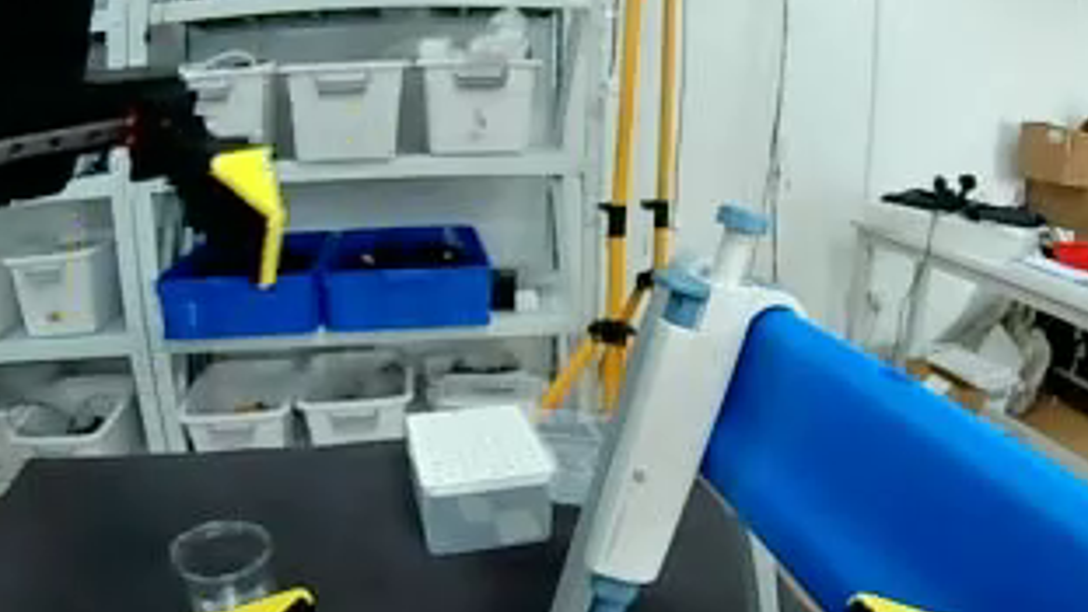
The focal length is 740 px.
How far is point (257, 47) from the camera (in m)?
1.86
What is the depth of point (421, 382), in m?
2.13
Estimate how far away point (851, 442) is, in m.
0.20
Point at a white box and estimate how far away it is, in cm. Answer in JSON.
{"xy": [481, 463], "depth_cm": 56.7}
